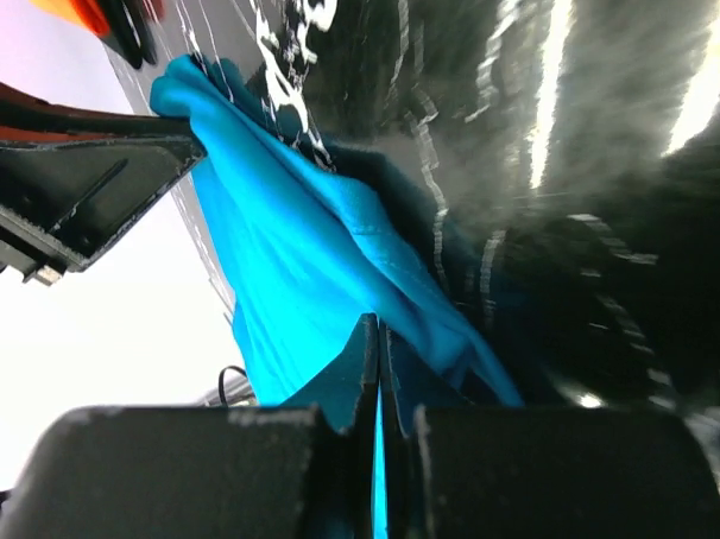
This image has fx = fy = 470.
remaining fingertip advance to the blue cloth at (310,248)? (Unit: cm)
2.3 centimetres
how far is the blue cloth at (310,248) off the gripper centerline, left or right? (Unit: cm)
2.3 centimetres left
